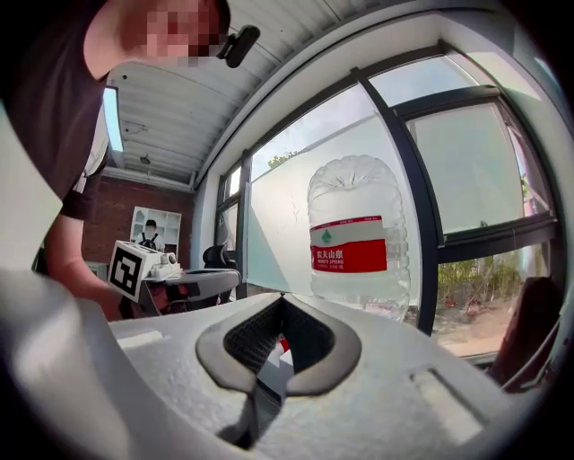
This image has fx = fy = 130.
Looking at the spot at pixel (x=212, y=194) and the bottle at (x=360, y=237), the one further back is the spot at pixel (x=212, y=194).
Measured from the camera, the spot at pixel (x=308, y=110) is 1.124 meters away.
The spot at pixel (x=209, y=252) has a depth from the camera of 1.116 meters.
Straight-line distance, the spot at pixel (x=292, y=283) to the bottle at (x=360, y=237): 0.947 meters.
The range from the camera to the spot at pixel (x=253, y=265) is 1.466 meters.
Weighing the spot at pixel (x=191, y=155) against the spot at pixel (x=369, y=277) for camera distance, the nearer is the spot at pixel (x=369, y=277).
